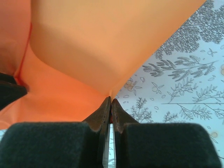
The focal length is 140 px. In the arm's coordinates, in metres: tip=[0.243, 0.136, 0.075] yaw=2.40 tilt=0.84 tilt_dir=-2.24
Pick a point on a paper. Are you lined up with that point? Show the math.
Paper: pixel (105, 42)
Where the gripper would land if lowered vertically: (114, 94)
Offset right in the image: about -0.015 m
Offset up in the image: about 0.079 m
Image right, in the arm's axes = (cos(yaw), sin(yaw)) = (cos(2.40), sin(2.40)) = (-0.737, 0.675)
Image up, in the arm's axes = (-sin(yaw), cos(yaw)) = (-0.675, -0.737)
Move = offset right * image right + offset up * image up = -0.015 * (-0.737, 0.675) + 0.079 * (-0.675, -0.737) = (-0.042, -0.068) m
Goal = tip + move = (0.243, 0.136) + (-0.042, -0.068) = (0.201, 0.068) m
Length of the move = sqrt((-0.042)^2 + (-0.068)^2) = 0.080 m
Lined up (within 0.02 m)? 0.080 >= 0.02, so no
